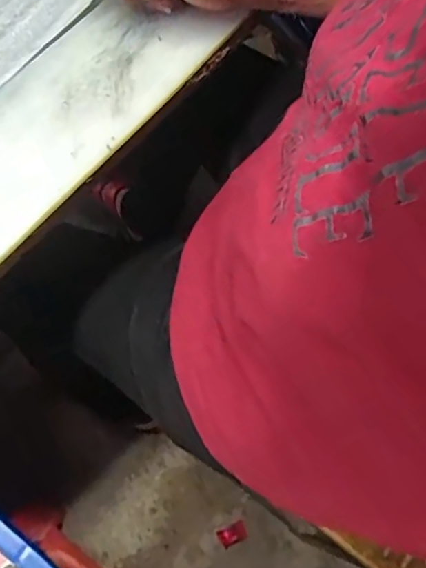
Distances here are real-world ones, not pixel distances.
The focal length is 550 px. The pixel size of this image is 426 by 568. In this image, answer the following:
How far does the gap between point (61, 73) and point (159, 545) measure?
76.3cm

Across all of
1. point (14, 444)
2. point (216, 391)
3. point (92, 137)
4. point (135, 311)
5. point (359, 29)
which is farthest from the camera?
point (14, 444)

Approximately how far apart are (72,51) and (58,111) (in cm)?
5.2

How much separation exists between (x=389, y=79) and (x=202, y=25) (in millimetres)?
207

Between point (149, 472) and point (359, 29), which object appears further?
point (149, 472)

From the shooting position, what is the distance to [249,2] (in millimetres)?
365

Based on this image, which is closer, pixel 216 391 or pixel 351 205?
pixel 351 205

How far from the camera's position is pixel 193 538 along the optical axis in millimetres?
913

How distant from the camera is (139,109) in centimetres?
35.5

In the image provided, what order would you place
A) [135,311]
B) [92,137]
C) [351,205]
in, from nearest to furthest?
[351,205] < [92,137] < [135,311]

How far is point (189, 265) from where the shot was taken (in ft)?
1.413

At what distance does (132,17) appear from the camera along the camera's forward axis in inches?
14.82

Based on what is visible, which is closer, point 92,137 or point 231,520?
point 92,137

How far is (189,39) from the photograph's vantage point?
36.8 cm

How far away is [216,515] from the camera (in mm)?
930

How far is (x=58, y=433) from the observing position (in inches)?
35.73

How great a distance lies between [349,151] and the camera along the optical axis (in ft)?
0.736

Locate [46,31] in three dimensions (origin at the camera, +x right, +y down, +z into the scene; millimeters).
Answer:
(-121, -184, 369)

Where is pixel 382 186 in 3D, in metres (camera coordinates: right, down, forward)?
(0.059, -0.035, 0.196)

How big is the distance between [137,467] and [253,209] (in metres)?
0.702

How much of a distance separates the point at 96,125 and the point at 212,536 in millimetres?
758

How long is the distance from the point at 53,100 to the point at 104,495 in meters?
0.711

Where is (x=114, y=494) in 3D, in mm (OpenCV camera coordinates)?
(-158, 326, 904)
